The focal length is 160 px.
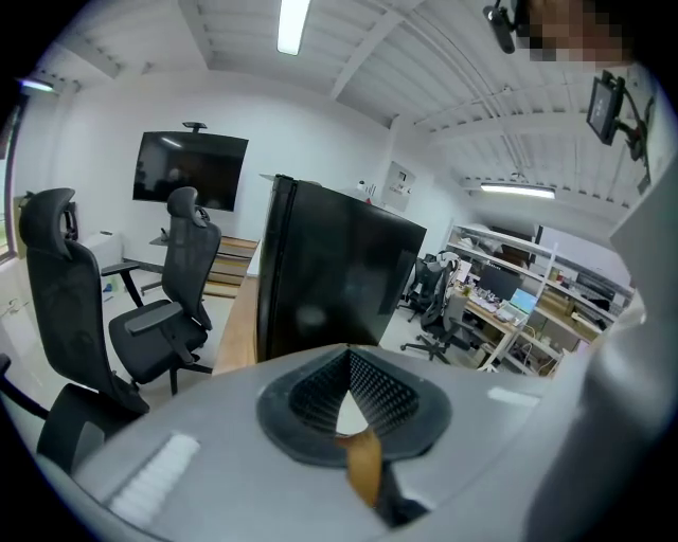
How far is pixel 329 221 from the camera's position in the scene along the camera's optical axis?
0.285 metres

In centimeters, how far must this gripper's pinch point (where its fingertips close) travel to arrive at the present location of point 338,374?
2.5

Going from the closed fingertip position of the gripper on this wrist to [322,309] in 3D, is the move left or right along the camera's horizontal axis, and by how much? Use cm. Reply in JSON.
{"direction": "left", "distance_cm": 5.3}

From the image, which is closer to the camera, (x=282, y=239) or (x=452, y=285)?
(x=282, y=239)

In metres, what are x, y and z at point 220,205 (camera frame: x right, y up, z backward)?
(-1.138, 0.596, -1.233)

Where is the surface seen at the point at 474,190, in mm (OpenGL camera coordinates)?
(2638, 1594, -2477)

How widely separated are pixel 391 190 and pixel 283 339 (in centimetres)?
218.2

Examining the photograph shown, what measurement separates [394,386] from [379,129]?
8.581 ft

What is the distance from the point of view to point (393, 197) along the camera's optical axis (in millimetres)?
2019

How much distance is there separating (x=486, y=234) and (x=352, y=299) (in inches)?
144.30

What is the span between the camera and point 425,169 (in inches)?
81.51

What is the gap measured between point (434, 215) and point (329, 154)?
1.982 metres

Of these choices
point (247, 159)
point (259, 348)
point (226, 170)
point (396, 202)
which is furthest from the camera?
point (396, 202)

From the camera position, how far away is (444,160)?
215.9cm

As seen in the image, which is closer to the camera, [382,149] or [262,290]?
[262,290]

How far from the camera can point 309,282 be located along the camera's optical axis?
31.8cm

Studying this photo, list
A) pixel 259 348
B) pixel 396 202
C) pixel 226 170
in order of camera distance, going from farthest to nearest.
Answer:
pixel 396 202, pixel 226 170, pixel 259 348

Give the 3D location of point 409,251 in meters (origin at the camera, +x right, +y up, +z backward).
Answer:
(0.172, 0.046, -0.391)

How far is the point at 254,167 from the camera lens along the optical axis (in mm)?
1430

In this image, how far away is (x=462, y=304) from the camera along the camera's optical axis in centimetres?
124.1

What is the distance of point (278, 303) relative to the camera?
12.19 inches

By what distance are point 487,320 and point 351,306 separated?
2.007 meters

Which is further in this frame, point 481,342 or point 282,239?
point 481,342

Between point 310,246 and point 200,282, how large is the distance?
71.5 centimetres

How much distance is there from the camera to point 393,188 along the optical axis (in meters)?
1.974

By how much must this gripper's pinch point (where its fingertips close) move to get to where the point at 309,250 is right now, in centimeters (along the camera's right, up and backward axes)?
(-6.8, 8.9, -18.2)

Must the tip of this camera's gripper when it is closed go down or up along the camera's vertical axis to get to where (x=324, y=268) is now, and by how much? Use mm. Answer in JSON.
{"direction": "up", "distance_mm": 55}
